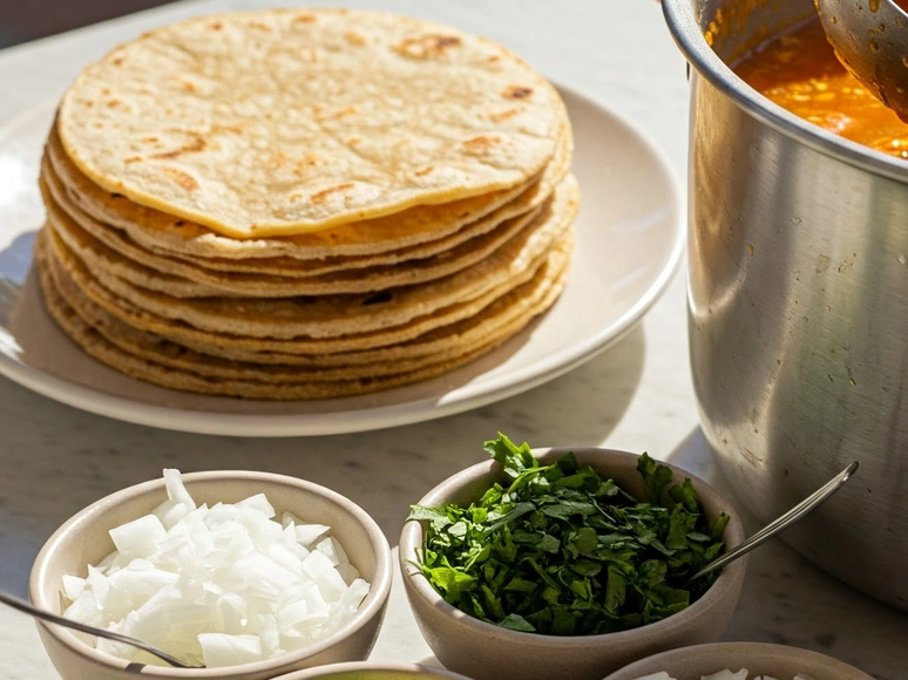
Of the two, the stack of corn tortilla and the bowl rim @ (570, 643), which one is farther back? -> The stack of corn tortilla
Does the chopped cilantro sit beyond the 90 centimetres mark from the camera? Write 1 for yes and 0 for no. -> 0
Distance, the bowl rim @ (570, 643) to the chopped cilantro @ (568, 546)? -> ~2.9 centimetres
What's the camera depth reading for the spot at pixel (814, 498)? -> ~60.5 centimetres
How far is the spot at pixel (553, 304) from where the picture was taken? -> ~76.8 centimetres
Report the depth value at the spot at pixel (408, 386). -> ~71.8 centimetres
